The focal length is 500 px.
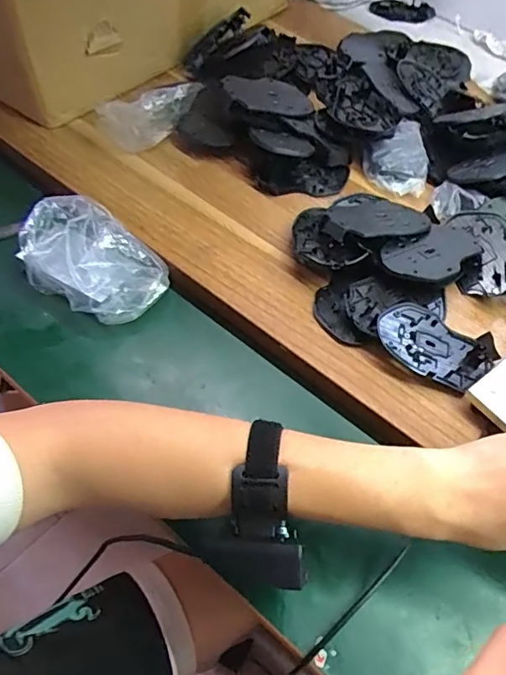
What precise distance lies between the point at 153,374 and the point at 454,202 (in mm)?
376

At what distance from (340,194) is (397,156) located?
84 millimetres

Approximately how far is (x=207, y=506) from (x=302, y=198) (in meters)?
0.384

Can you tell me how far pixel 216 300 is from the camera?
0.492m

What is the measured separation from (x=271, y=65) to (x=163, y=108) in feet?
0.744

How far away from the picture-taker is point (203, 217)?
54.5cm

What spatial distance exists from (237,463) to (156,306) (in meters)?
0.234

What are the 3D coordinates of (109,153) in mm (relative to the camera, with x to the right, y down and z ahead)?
(-158, -202, 591)

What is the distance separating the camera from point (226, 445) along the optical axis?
0.312 metres

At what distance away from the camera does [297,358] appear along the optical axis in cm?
45.2

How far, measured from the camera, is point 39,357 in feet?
1.545

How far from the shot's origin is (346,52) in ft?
2.482

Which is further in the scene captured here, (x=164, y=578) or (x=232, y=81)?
(x=232, y=81)

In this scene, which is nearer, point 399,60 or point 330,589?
point 330,589

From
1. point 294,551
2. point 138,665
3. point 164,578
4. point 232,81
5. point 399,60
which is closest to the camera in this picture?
point 294,551

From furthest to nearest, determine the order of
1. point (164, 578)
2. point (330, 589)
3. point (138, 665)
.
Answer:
point (164, 578) → point (138, 665) → point (330, 589)

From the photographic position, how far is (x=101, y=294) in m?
0.476

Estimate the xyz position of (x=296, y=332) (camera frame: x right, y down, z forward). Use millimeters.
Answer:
(41, -3, 460)

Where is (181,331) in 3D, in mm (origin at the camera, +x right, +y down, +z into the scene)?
(-68, -5, 487)

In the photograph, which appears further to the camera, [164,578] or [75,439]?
[164,578]

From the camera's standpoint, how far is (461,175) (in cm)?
59.5

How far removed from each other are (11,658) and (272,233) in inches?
18.39

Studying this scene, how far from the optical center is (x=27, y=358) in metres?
0.471
